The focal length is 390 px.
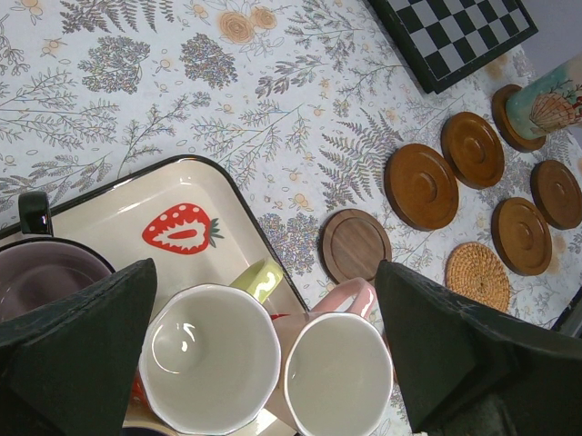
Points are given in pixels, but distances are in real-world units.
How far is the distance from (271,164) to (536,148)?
447mm

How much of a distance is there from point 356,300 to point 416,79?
374mm

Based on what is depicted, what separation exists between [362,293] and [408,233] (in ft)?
0.650

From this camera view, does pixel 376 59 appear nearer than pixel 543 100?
Yes

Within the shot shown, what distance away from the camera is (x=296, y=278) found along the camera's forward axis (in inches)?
15.17

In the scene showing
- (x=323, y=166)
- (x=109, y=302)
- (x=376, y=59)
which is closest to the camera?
(x=109, y=302)

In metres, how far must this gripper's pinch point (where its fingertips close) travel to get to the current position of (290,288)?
0.216

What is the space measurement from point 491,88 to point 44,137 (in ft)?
1.997

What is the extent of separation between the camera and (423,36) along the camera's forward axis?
0.535m

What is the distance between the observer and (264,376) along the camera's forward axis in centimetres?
23.3

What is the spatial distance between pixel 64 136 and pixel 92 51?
89 mm

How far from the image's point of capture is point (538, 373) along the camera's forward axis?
6.4 centimetres

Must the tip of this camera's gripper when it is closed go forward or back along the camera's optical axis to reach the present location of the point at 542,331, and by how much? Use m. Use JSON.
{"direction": "back", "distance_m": 0.062}

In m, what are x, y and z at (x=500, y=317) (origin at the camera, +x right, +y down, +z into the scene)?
(0.049, 0.024, 0.094)

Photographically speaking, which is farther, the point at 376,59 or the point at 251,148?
the point at 376,59

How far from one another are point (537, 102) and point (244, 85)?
0.417m

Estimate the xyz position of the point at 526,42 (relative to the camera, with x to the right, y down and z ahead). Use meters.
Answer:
(0.405, -0.302, 0.689)

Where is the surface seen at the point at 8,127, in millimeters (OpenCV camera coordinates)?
(-226, -72, 300)

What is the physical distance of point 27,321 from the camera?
82mm

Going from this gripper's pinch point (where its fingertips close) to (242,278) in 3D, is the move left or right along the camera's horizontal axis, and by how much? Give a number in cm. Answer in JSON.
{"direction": "left", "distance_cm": 2.5}

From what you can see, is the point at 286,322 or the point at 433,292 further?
the point at 286,322

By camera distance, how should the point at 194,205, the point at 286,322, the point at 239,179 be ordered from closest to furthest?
the point at 286,322
the point at 194,205
the point at 239,179

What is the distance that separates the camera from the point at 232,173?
1.248ft

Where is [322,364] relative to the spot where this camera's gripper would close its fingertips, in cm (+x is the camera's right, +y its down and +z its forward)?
(3.2, 8.8, 14.0)

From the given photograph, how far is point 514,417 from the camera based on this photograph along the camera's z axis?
70 millimetres

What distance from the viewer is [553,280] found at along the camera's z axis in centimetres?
56.9

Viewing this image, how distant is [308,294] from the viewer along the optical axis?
38.7 centimetres
